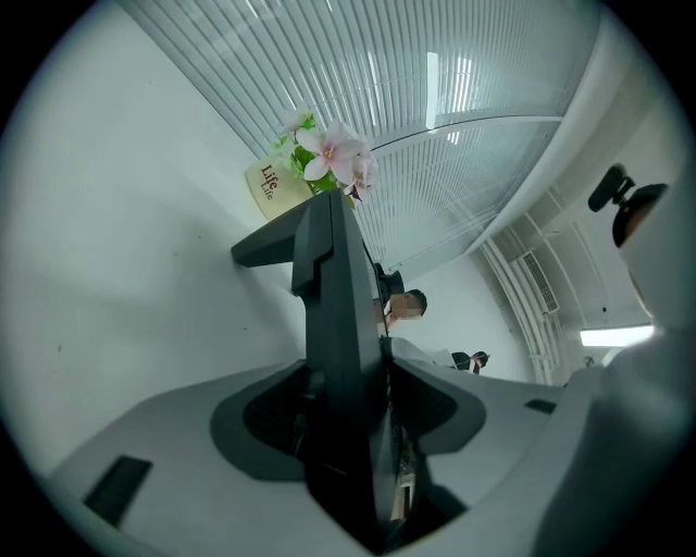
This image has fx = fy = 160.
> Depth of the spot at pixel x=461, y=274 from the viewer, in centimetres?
215.7 centimetres.
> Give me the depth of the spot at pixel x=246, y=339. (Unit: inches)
3.9 inches.
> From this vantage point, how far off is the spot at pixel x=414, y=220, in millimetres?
839 millimetres.
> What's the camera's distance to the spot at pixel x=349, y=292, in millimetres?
70 millimetres.
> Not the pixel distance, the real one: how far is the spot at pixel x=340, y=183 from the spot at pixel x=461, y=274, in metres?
2.606 metres.
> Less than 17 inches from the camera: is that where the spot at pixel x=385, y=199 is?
No.
